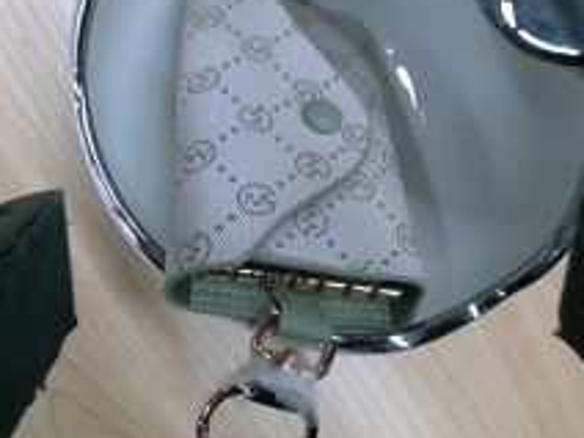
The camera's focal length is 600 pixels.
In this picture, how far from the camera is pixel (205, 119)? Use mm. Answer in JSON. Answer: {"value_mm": 141}
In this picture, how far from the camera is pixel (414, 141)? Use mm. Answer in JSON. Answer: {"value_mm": 191}
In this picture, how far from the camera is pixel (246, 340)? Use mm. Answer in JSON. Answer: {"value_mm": 223}
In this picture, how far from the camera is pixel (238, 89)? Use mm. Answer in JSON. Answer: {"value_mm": 147}
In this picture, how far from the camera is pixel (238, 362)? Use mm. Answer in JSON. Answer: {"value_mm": 222}
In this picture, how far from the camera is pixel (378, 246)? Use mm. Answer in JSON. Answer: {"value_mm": 142}
